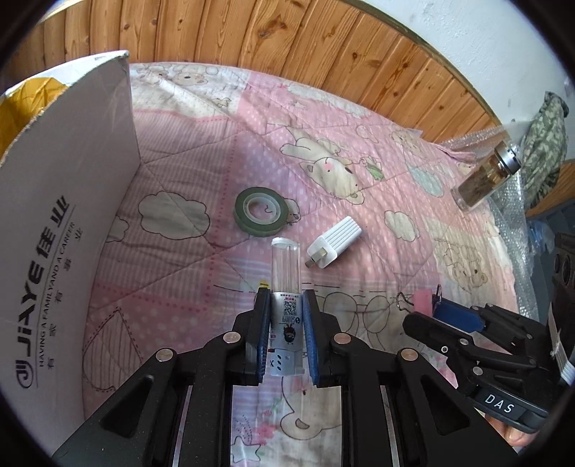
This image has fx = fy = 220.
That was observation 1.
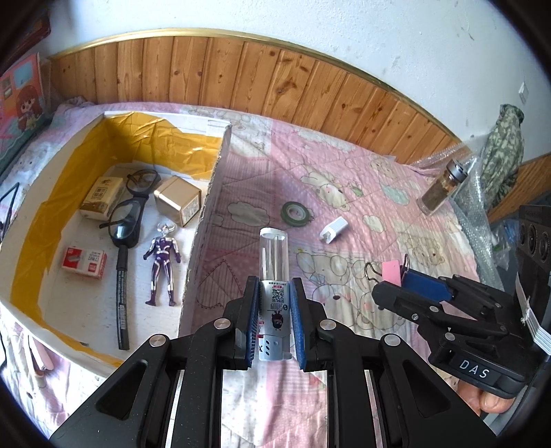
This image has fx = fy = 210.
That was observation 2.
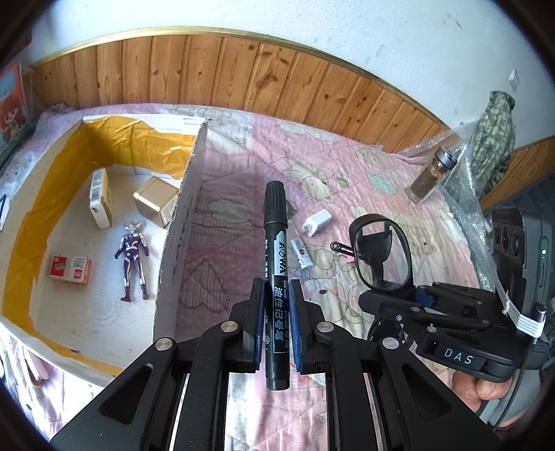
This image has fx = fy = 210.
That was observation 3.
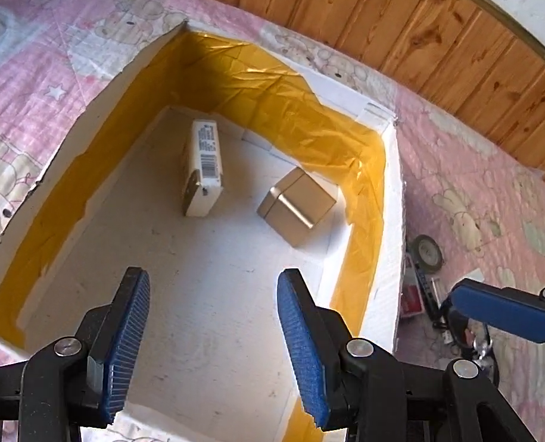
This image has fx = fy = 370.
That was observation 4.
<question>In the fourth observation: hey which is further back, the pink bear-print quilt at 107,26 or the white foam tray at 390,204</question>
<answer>pink bear-print quilt</answer>
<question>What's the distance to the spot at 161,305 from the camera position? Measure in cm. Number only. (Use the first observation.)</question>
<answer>13</answer>
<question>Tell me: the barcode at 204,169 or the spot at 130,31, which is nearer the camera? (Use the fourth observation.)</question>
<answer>barcode at 204,169</answer>
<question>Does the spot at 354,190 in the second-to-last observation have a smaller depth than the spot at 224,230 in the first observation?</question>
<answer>no</answer>
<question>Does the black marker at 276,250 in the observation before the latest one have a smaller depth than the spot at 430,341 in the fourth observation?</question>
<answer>yes</answer>
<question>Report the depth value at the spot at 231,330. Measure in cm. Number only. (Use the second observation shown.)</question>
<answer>8</answer>
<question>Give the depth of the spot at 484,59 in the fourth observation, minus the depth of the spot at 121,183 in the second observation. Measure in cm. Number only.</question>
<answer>26</answer>
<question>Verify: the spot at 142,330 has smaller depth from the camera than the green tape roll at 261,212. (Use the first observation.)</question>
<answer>yes</answer>
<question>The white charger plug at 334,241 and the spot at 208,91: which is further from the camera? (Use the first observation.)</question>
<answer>spot at 208,91</answer>
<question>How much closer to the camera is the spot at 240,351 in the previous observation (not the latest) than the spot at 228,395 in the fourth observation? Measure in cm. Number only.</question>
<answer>20</answer>
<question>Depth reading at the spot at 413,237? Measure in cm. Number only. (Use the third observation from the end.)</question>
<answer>42</answer>
